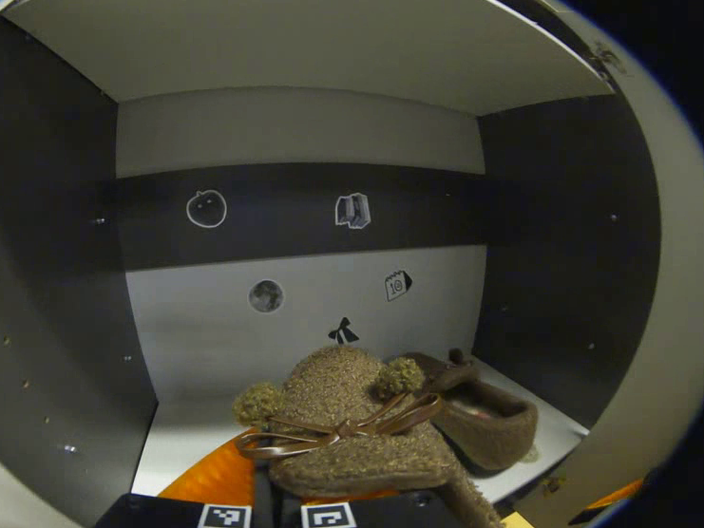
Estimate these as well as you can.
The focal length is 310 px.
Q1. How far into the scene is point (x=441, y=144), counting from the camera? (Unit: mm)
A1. 374 mm.

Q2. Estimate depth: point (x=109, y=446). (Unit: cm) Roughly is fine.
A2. 14 cm.

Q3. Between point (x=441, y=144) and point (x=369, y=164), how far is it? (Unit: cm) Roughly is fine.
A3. 12 cm.

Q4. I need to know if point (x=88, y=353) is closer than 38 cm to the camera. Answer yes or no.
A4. Yes.

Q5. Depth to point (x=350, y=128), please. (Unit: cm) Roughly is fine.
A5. 33 cm.

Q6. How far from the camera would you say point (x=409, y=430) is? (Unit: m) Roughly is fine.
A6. 0.10 m.

